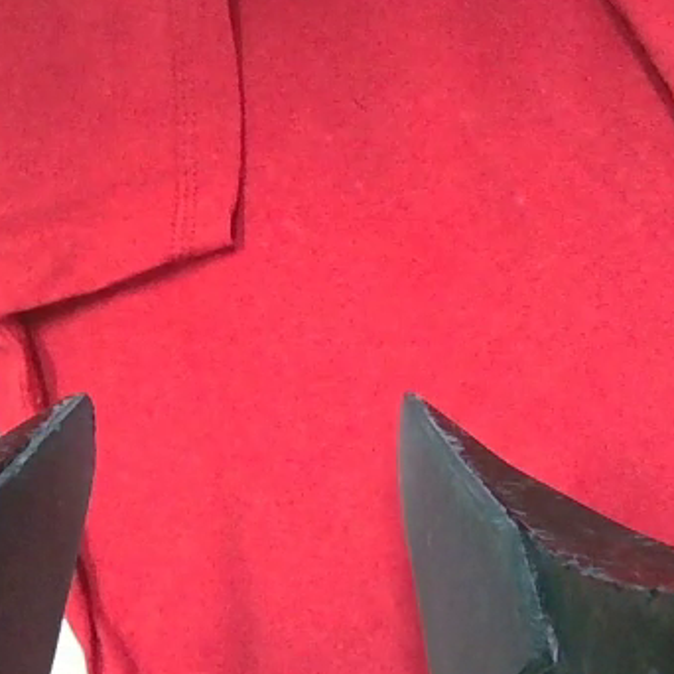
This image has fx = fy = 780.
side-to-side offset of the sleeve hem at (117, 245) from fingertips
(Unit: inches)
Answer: left 2.1
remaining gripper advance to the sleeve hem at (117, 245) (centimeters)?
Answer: 12.4
